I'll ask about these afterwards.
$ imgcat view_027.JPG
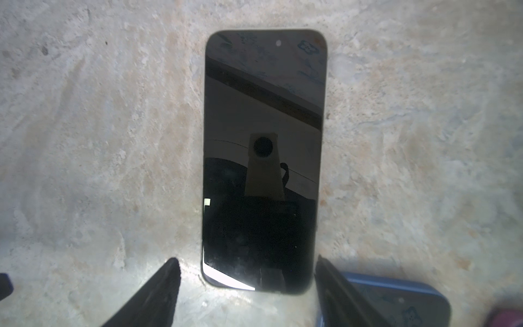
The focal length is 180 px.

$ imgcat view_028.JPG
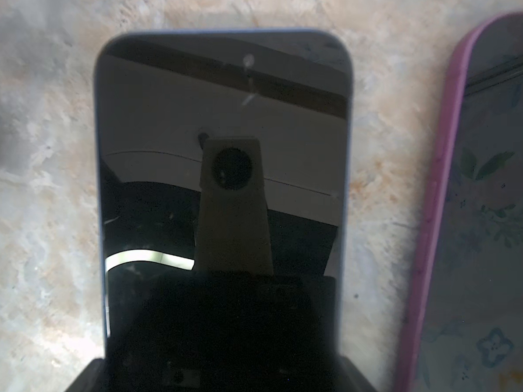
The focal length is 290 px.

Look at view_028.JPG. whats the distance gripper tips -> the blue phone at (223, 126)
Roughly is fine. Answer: Close to 7 centimetres.
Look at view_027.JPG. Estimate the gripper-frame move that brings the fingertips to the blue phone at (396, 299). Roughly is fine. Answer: 9 centimetres to the right, 3 centimetres down and 0 centimetres back in the hand's frame.
